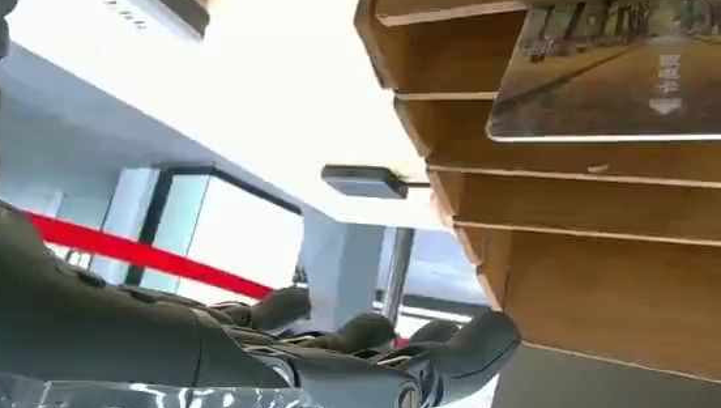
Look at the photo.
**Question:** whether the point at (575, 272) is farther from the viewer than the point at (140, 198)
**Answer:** No

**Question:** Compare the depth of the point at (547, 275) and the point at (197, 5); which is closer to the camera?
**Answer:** point at (547, 275)

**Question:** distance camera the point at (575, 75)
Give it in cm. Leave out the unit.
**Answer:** 9.6

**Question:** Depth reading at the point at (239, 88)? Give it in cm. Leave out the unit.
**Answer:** 40.1

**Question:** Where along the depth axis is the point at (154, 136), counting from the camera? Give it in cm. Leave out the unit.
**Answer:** 291.7

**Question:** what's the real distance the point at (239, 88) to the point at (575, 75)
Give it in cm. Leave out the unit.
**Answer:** 33.4

